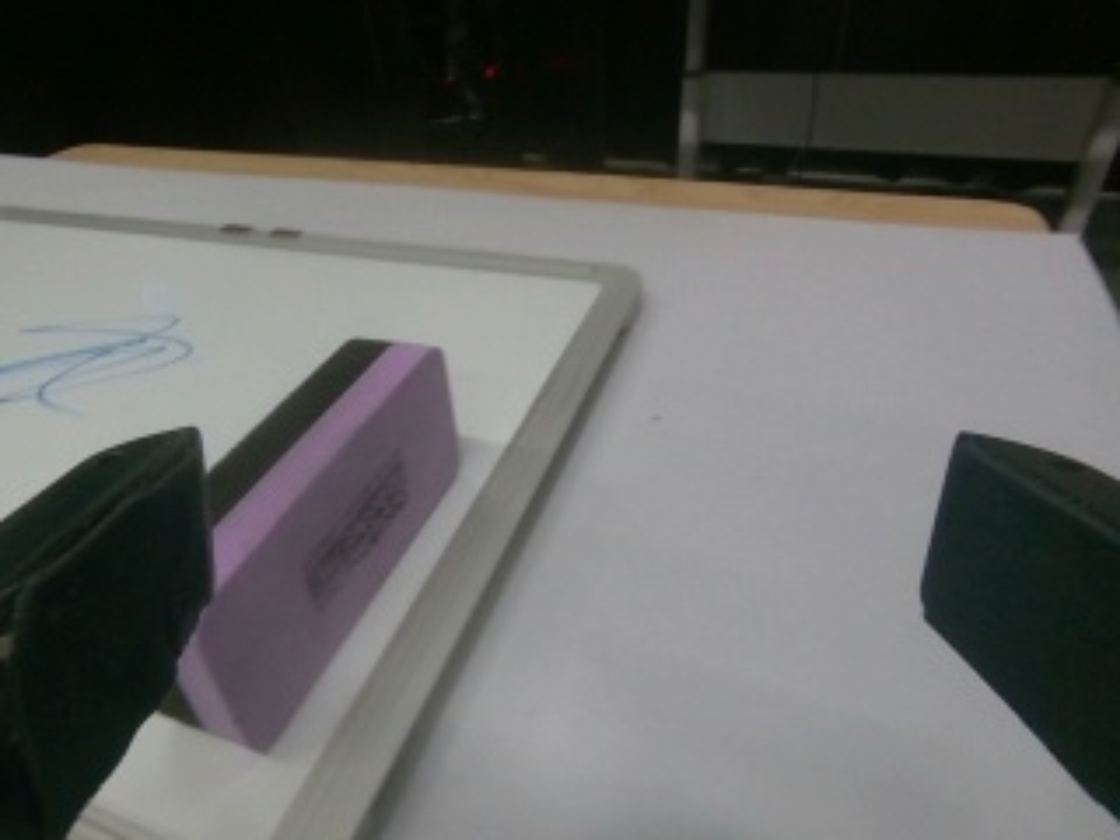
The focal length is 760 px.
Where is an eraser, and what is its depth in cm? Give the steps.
Pixel: (327, 488)
Opposite edges: (183, 694), (421, 348)
Apparent span = √((421 − 183)² + (694 − 348)²) = 420 px
Actual span ≈ 10.7 cm
Depth = focal length × actual span ÷ apparent span = 760 × 10.7 ÷ 420 = 19.4 cm
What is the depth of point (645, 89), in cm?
185.9
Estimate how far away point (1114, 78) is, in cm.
134.1
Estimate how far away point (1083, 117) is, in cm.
139.6
